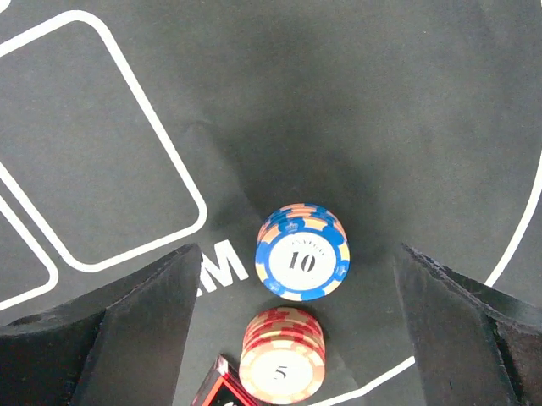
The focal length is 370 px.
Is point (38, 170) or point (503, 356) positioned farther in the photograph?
point (38, 170)

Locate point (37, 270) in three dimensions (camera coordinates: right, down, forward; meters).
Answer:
(-0.108, 0.031, 0.178)

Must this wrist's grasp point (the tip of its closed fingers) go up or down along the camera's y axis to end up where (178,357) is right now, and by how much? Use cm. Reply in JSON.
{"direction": "down", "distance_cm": 2.4}

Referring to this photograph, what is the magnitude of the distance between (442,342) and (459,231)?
7.7 centimetres

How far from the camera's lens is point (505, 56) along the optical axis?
13.3 centimetres

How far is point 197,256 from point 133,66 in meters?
0.08

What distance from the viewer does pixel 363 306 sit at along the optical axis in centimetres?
17.8

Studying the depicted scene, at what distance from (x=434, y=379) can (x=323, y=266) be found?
0.06 metres

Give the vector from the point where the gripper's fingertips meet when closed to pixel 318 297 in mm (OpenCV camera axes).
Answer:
(11, 13, 12)

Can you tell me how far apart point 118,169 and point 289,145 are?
71mm

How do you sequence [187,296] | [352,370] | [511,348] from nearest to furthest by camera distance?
[511,348] < [187,296] < [352,370]

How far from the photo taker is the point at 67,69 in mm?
144

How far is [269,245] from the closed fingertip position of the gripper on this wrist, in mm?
15

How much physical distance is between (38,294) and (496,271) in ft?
0.72

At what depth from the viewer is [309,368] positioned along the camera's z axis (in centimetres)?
16.7

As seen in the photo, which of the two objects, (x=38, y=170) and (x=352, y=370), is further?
(x=352, y=370)

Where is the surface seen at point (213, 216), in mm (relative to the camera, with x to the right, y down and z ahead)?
(-25, 6, 163)

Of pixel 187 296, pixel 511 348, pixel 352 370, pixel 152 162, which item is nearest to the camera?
pixel 511 348

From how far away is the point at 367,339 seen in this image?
18.5 centimetres

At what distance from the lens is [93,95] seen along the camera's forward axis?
0.15 metres

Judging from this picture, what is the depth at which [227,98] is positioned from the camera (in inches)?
5.69

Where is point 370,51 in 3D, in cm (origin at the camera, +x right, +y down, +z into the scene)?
(3.7, -5.7, 13.5)

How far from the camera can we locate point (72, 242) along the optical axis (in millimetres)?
171

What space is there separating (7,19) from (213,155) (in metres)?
0.09

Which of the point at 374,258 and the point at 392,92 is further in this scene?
the point at 374,258

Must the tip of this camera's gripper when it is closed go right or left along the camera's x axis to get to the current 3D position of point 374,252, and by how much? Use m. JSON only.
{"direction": "right", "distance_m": 0.038}

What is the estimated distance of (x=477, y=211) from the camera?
156 mm
